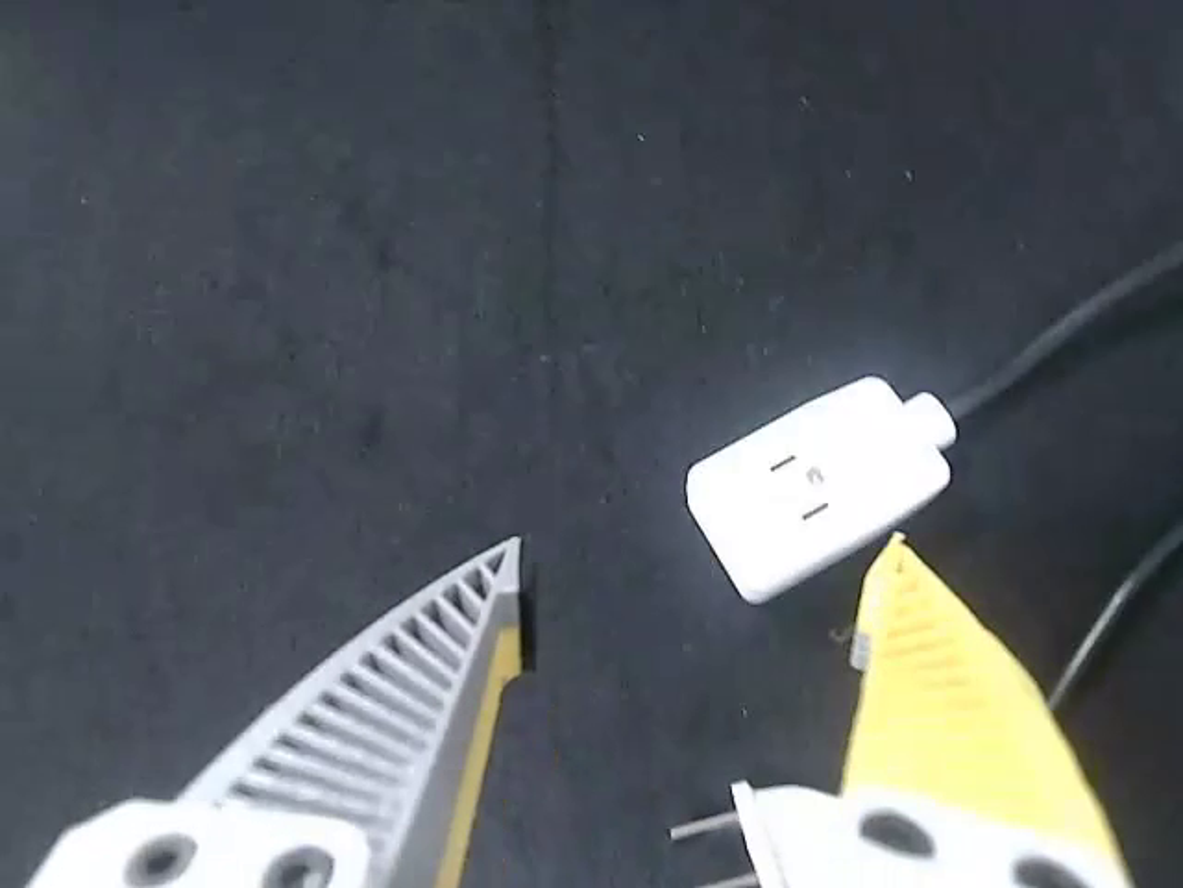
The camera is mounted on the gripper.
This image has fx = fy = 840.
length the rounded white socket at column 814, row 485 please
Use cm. about 6 centimetres
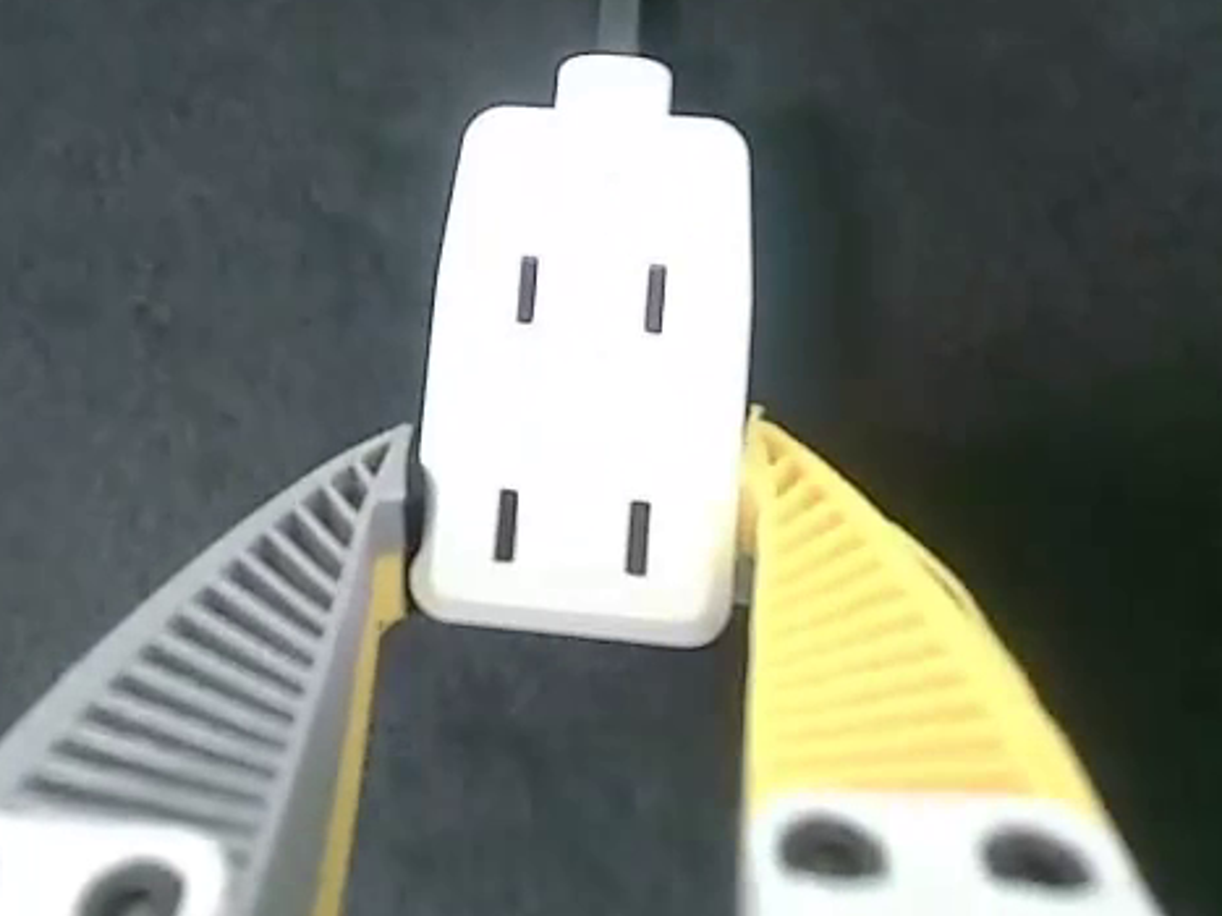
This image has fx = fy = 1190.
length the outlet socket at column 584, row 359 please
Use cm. about 5 centimetres
